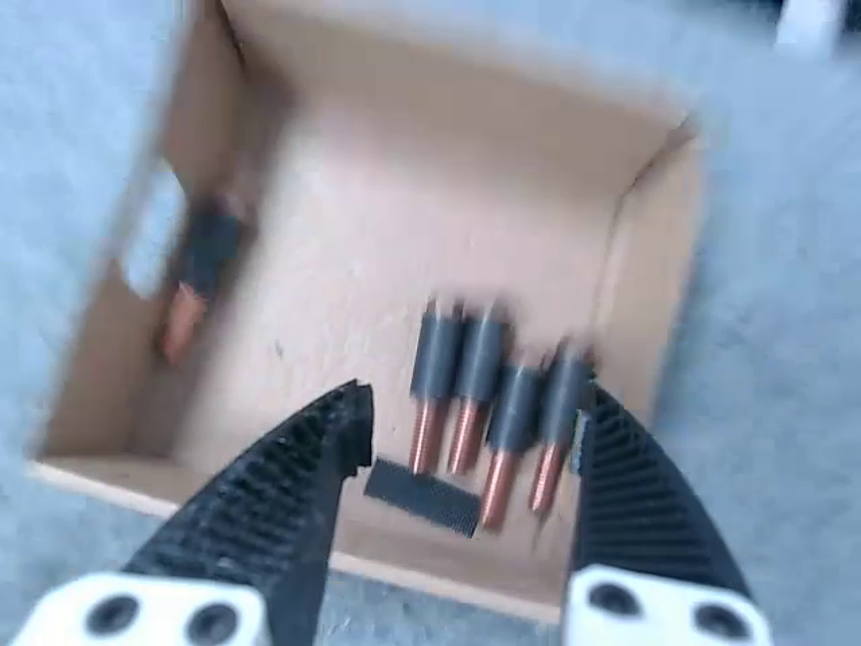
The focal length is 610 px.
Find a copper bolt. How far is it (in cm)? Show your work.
Location: (503, 463)
Opposite edges: (487, 529), (507, 452)
Span in pixels = √((507 − 487)² + (529 − 452)²) = 80 px
Actual span ≈ 3.2 cm
Distance from the camera = focal length × actual span / span in pixels = 610 × 3.2 / 80 = 24.4 cm
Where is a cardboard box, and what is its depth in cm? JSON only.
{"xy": [440, 162], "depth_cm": 27.0}
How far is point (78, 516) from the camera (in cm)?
25.1
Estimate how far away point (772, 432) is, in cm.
25.9
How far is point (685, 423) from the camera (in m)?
0.26
